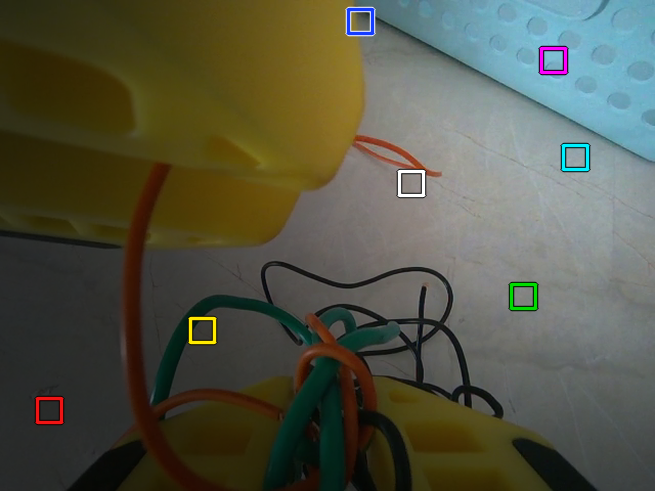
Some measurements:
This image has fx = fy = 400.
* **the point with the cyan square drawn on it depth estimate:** 18.5 cm.
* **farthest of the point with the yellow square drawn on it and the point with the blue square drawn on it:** The point with the blue square drawn on it.
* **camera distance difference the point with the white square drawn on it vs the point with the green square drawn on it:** 3.0 cm.
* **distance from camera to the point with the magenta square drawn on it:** 17.4 cm.
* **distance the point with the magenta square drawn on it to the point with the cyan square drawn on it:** 4.4 cm.
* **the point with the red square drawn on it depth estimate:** 15.9 cm.
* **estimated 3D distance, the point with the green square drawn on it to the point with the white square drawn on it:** 6.9 cm.
